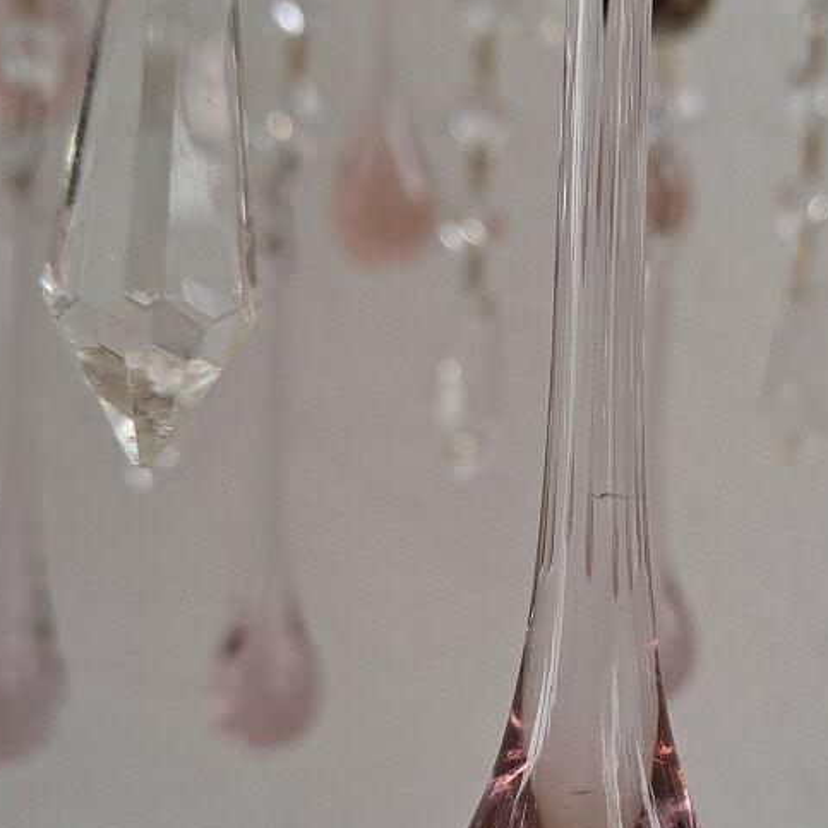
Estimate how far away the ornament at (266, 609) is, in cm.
41.3
